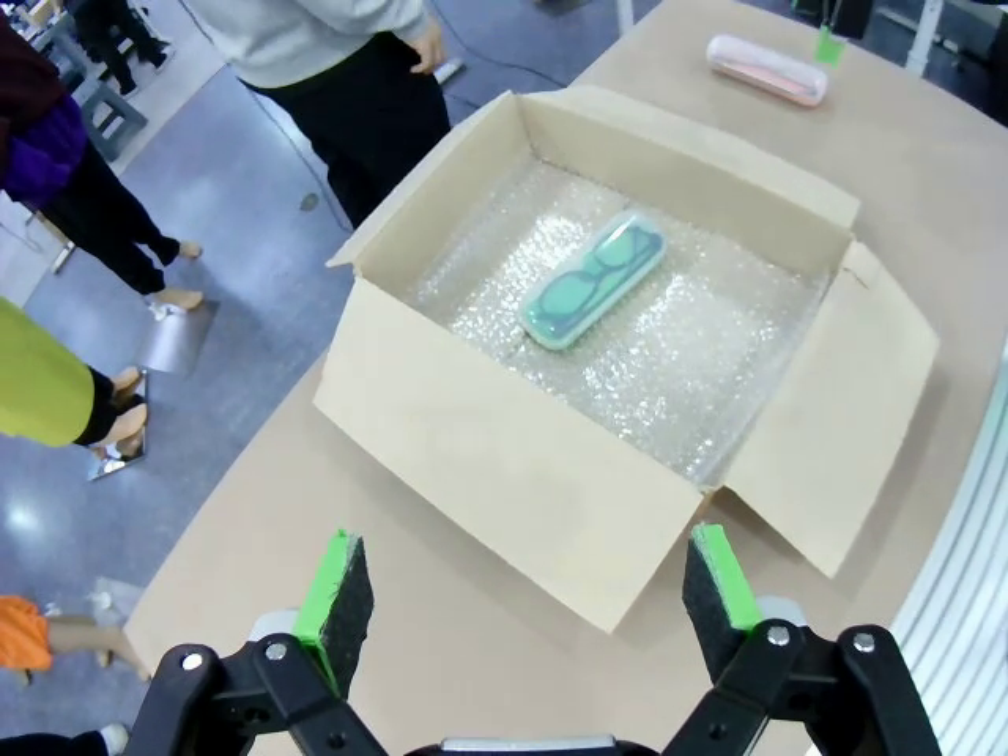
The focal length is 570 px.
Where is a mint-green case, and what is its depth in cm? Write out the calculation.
Position in the image: (578, 292)
Opposite edges: (572, 258), (613, 302)
Apparent size = sqrt((613 - 572)^2 + (302 - 258)^2) = 60 px
True size: about 5.8 cm
Depth = focal length * true size / apparent size = 570 * 5.8 / 60 = 55.1 cm
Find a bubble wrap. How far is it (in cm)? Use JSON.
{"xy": [678, 369], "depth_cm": 48.9}
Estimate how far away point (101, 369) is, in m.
1.85
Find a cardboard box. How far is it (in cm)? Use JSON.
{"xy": [583, 512], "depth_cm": 39.4}
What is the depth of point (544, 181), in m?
0.60
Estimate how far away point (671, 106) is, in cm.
62.3
